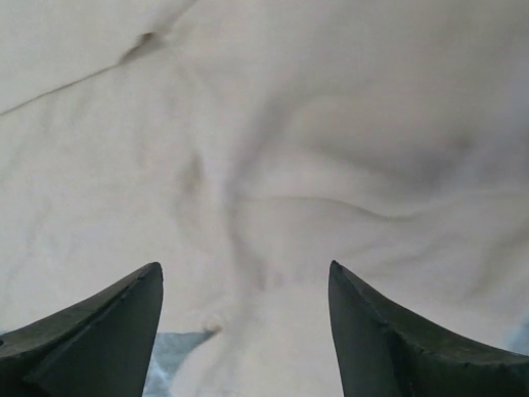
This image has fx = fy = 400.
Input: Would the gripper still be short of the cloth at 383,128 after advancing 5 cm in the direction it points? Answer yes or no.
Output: Yes
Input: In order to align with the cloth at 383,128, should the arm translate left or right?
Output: Right, I think.
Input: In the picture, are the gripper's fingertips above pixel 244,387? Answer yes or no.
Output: Yes.
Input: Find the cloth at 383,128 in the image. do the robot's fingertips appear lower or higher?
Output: The robot's fingertips are lower in the image.
